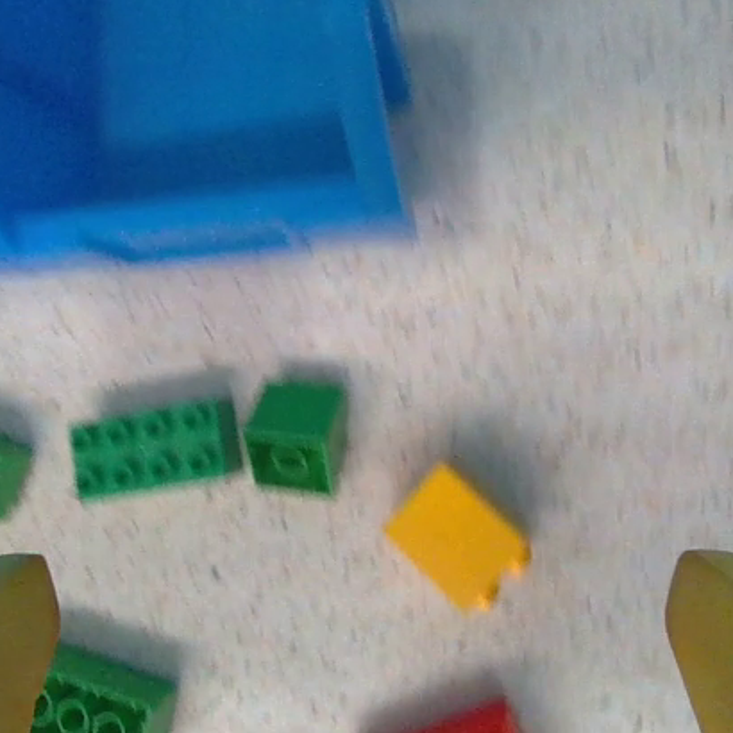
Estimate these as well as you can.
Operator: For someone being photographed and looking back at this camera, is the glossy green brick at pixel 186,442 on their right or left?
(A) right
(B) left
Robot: (A)
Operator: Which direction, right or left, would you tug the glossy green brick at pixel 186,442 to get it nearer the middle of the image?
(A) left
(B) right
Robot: (B)
